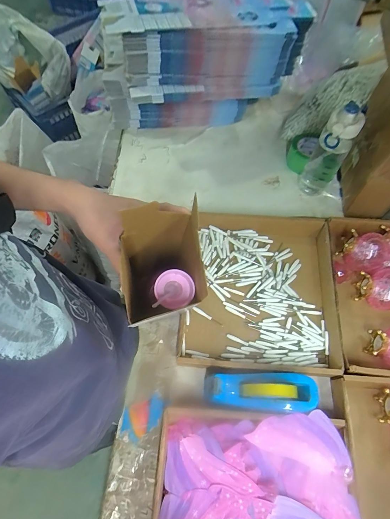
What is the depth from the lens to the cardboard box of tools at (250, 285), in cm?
65.0
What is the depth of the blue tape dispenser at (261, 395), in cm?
52.5
